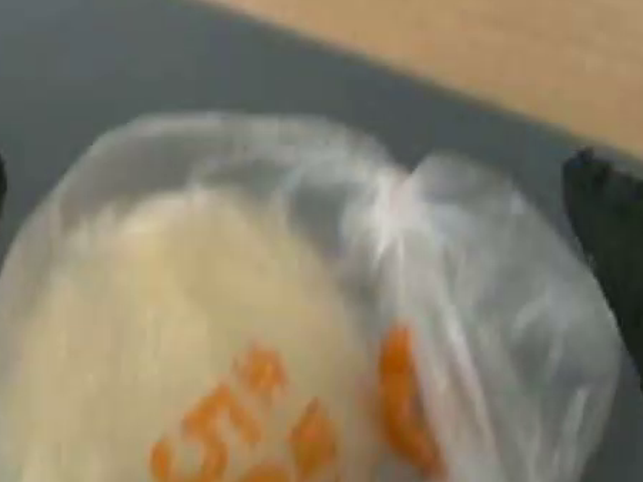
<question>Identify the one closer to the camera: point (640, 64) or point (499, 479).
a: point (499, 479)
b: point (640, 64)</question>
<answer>a</answer>
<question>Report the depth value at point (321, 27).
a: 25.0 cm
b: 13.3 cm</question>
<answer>a</answer>
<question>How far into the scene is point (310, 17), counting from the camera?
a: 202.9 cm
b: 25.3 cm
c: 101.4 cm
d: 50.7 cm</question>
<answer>b</answer>
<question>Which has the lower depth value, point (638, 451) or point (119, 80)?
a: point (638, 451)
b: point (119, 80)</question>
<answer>a</answer>
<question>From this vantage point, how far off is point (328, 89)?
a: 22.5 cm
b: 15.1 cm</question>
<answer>a</answer>
